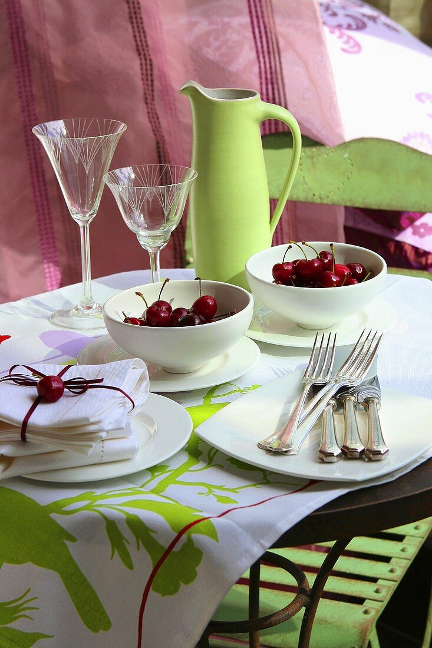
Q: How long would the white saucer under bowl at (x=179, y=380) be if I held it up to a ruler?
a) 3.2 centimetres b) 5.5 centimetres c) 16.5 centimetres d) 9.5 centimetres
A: c)
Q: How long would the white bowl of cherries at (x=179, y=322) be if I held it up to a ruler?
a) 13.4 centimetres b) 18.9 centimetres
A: a)
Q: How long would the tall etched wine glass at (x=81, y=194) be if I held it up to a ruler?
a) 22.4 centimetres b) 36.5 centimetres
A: a)
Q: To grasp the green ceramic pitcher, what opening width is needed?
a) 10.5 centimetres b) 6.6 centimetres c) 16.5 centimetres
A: a)
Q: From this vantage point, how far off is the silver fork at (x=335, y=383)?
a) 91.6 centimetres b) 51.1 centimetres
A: a)
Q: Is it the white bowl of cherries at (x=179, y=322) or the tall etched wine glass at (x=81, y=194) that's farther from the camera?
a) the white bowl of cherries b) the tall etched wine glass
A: b)
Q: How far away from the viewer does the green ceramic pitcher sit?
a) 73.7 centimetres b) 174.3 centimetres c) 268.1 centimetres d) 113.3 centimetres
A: d)
